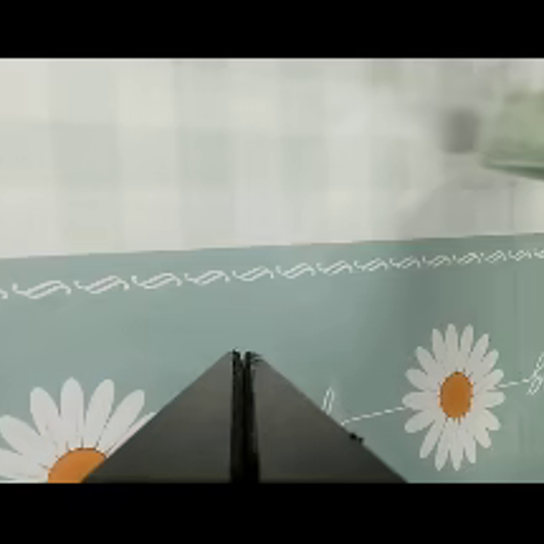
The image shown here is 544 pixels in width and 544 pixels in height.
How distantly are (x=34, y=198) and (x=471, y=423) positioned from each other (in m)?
0.39

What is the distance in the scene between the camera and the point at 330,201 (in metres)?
0.45

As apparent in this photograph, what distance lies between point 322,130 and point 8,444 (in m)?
0.29

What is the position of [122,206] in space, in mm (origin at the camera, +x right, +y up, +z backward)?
(-91, 40, -367)

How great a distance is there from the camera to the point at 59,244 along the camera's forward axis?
348mm

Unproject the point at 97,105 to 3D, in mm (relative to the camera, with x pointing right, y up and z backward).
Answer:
(-104, 99, -359)

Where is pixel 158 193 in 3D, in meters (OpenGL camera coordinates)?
(-0.071, 0.049, -0.379)

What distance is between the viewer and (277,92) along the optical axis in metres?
0.42

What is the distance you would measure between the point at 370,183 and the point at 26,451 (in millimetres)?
301

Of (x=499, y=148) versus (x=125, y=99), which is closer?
(x=125, y=99)

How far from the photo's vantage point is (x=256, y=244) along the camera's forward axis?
41.5 cm

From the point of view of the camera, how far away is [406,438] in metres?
0.48

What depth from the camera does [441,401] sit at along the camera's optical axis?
1.649 feet

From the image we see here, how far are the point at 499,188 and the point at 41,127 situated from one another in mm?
384

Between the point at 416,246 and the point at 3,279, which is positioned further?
the point at 416,246

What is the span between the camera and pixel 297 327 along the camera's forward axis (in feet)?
1.42

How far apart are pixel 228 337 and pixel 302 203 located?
110mm

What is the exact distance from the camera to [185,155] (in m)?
0.39

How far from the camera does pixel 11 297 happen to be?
334 mm

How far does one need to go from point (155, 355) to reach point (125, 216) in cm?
8.8
